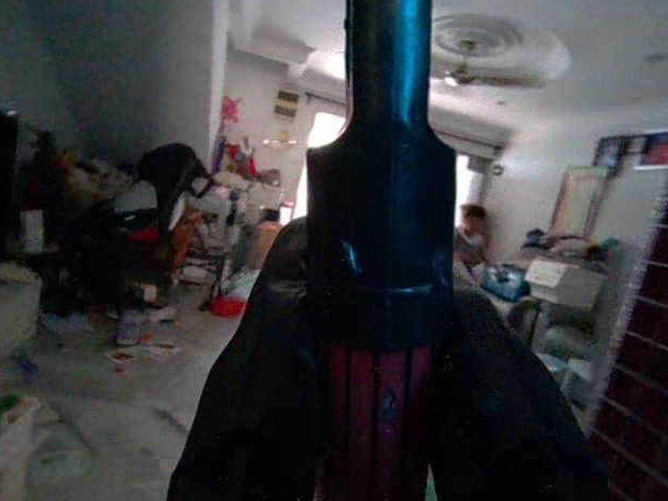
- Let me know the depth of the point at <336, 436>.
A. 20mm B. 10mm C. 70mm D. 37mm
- C
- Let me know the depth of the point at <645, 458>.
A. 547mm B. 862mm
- A
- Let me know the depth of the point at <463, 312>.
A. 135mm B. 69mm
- B
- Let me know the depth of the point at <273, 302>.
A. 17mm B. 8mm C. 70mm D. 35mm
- C
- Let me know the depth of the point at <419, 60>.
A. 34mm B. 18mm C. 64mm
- C
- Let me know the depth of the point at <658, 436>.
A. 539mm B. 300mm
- A
